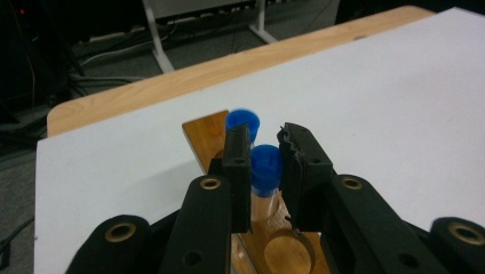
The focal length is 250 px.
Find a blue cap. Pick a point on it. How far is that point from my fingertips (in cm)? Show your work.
Where the fingertips would meet: pixel (263, 154), depth ≈ 11.4 cm
Blue cap: pixel (267, 160), depth ≈ 9.1 cm
Ahead = object depth - fingertip depth = 9.1 - 11.4 = -2.3 cm
Right of the fingertips ≈ -0.1 cm
Down from the fingertips ≈ 0.1 cm
Total distance = sqrt(ahead^2 + right^2 + down^2) = sqrt((-2.3)^2 + (-0.1)^2 + 0.1^2) = 2.3 cm
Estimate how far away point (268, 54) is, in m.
0.450
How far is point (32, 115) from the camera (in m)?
1.222
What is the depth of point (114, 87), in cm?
141.4
